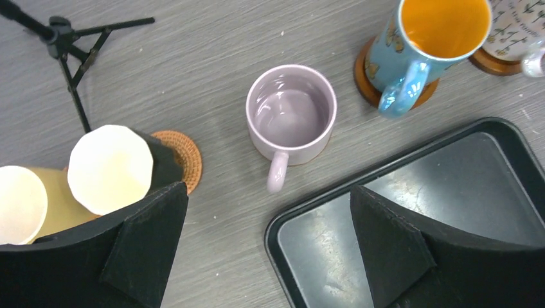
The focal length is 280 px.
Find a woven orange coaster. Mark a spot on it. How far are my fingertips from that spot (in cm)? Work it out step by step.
Where the fingertips would meet: pixel (267, 189), depth: about 14.9 cm
Woven orange coaster: pixel (187, 157), depth: about 36.6 cm
Forward = object depth - fingertip depth = 36.6 - 14.9 = 21.7 cm
Right of the fingertips: about -10.9 cm
Down from the fingertips: about -1.6 cm
Distance = sqrt(forward^2 + right^2 + down^2) = sqrt(21.7^2 + (-10.9)^2 + (-1.6)^2) = 24.3 cm
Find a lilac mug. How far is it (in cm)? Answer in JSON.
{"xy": [290, 99], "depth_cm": 36.0}
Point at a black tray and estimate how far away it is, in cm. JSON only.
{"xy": [466, 179], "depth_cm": 35.3}
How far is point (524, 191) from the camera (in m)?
0.35
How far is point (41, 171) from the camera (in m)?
0.28
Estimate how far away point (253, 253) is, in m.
0.36
